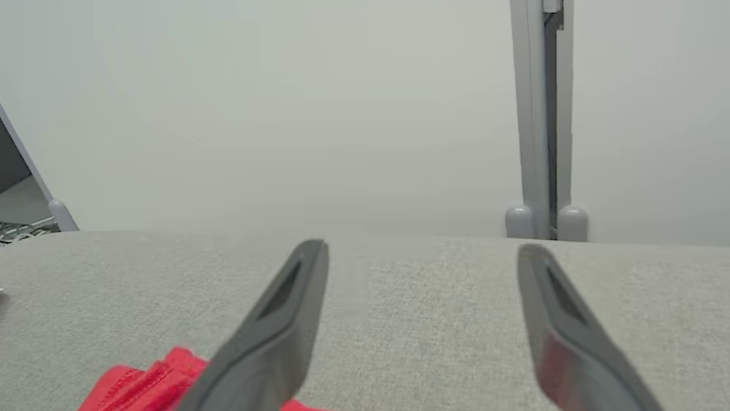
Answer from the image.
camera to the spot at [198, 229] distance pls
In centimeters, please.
95.4 cm
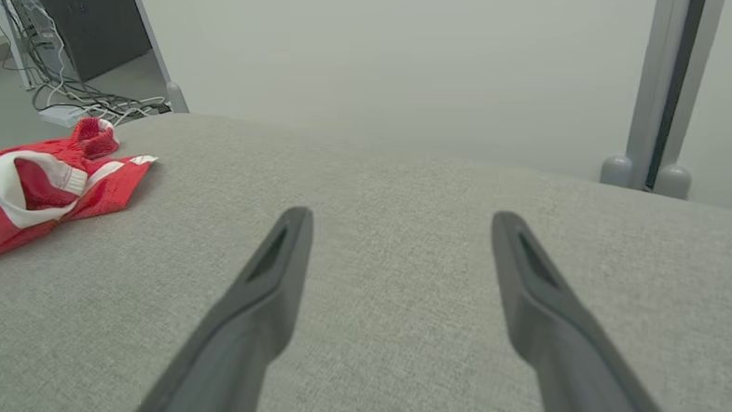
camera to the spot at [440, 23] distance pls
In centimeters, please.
64.5 cm
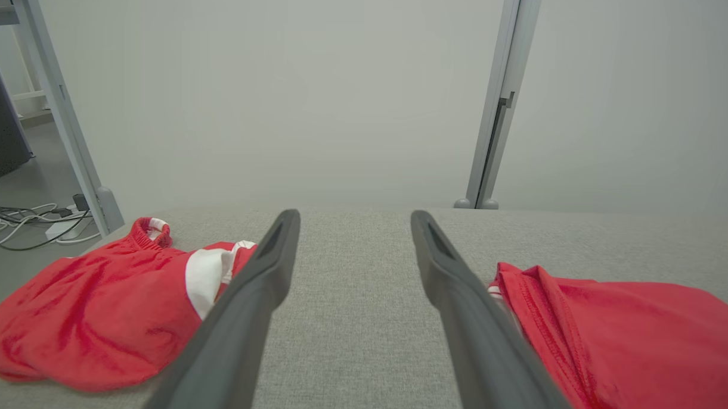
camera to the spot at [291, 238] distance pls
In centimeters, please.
9.0 cm
